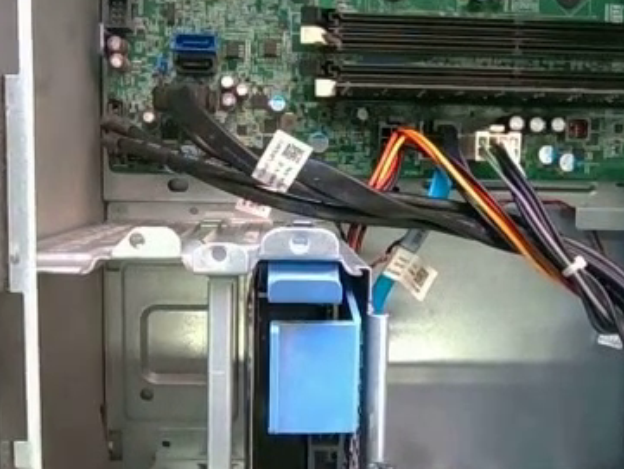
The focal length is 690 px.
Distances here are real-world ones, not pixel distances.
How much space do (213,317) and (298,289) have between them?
22mm

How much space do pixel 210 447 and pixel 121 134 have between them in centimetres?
14.9

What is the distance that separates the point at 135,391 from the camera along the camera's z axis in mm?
310

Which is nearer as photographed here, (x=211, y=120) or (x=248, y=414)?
(x=248, y=414)

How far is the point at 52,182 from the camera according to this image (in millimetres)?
216

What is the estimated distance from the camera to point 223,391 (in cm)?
15.9

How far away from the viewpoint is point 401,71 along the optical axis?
0.915ft

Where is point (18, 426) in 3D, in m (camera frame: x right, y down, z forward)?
(-0.062, 0.041, 0.143)

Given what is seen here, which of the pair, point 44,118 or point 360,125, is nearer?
point 44,118

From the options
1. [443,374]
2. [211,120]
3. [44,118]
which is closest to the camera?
[44,118]

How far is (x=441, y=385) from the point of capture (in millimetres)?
323

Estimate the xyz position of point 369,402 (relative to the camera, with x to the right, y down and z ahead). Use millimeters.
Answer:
(14, 41, 169)

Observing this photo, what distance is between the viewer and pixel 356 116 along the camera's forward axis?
0.289 m

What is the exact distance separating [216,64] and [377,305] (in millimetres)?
119

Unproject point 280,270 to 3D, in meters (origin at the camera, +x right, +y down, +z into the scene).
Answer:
(-0.007, 0.008, 0.154)

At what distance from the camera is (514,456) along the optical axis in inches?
12.92

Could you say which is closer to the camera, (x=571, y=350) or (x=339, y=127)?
(x=339, y=127)

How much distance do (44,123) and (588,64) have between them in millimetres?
218

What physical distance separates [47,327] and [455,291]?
18.1cm

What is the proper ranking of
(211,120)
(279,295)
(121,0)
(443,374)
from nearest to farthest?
(279,295) → (211,120) → (121,0) → (443,374)

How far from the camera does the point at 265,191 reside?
0.763 feet

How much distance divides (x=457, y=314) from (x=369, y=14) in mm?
140

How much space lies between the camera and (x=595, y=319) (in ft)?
0.823
